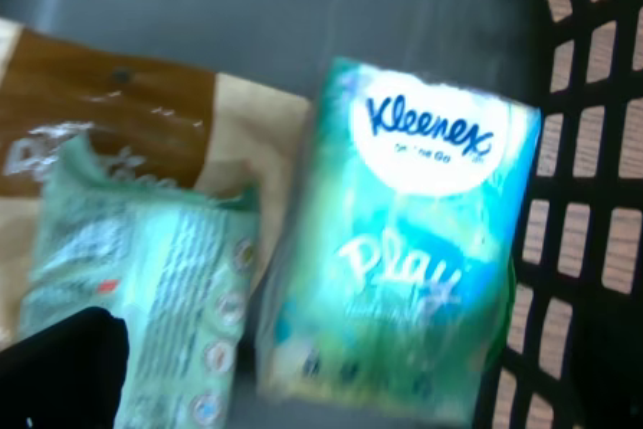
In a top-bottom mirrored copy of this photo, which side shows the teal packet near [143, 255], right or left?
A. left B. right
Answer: A.
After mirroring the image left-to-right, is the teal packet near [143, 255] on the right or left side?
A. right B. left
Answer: A.
